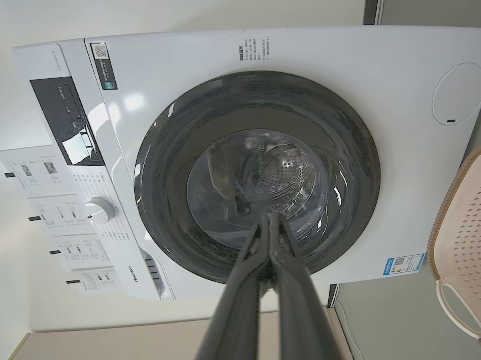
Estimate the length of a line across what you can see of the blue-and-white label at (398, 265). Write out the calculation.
Actual size ≈ 10.4 cm
Opposite edges: (385, 267), (422, 262)
Size in pixels = √((422 − 385)² + (267 − 262)²) = 37 px
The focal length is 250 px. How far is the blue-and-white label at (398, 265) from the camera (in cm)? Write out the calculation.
Depth = focal length × actual size / size in pixels = 250 × 10.4 / 37 = 70.3 cm
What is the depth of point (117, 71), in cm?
39.2
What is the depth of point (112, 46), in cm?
37.6
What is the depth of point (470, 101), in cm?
44.7
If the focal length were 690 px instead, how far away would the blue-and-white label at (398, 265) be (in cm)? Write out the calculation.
Depth = focal length × actual size / size in pixels = 690 × 10.4 / 37 = 193.9 cm
